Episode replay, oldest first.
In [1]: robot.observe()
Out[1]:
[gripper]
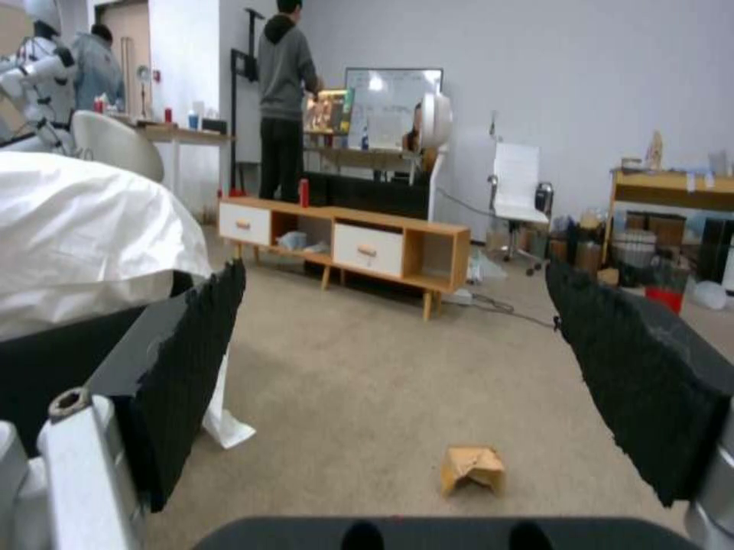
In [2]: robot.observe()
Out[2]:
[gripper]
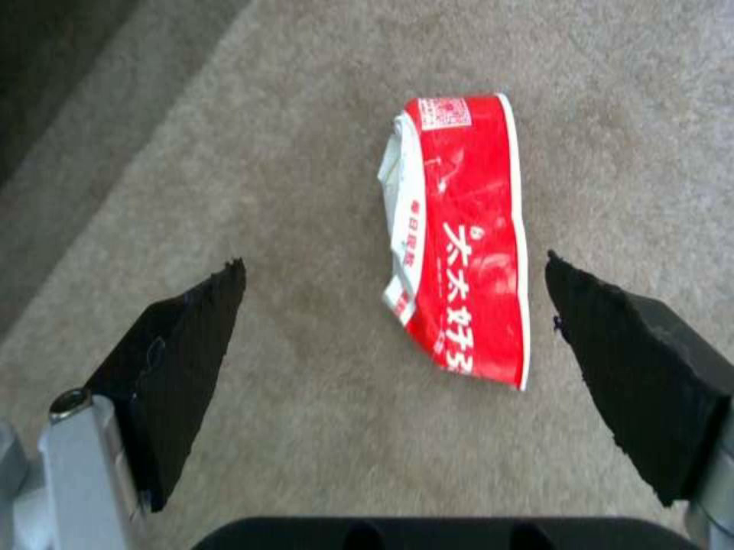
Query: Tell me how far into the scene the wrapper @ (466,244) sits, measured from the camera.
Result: Roughly 0.26 m
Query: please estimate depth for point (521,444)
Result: Roughly 0.24 m
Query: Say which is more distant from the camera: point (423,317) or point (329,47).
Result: Point (329,47)
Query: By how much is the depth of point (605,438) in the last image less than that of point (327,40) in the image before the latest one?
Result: 5.00 m
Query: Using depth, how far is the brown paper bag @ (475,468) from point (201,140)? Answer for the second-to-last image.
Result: Roughly 2.83 m
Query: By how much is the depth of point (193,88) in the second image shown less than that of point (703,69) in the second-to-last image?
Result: 3.17 m
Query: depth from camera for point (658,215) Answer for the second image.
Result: Roughly 0.25 m
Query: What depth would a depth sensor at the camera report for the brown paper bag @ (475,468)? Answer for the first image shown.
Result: Roughly 0.89 m
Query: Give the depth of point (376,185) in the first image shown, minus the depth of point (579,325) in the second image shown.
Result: 2.23 m
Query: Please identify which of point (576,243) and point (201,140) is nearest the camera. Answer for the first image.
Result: Point (201,140)
